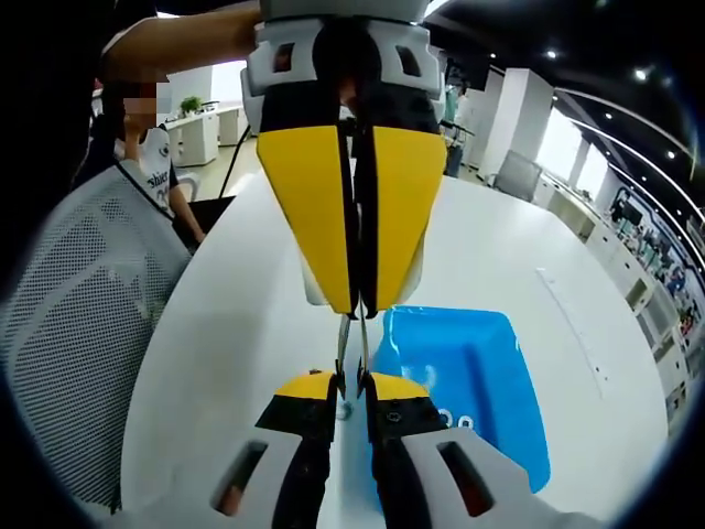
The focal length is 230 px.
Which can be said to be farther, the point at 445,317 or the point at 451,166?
the point at 451,166

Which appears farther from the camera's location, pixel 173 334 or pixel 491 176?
pixel 491 176

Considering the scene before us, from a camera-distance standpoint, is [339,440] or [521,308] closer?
[339,440]

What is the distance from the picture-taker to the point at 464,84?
3.847 ft

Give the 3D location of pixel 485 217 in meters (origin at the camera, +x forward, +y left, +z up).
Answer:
(0.484, -0.310, 0.123)

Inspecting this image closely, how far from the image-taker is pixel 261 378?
163 mm

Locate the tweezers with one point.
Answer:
[344,343]

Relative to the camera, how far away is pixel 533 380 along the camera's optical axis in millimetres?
184

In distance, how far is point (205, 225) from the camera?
0.725m

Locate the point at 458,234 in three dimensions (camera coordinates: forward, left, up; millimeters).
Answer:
(393, -189, 64)

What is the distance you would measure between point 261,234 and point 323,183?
0.913ft

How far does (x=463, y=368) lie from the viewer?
191 mm

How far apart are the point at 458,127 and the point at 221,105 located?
13.361 feet

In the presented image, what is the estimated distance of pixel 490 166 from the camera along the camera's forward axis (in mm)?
3335

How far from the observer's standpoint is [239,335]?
187 mm

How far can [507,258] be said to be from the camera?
1.192 feet

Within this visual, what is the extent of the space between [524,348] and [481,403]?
0.365ft

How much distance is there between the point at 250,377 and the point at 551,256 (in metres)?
0.634
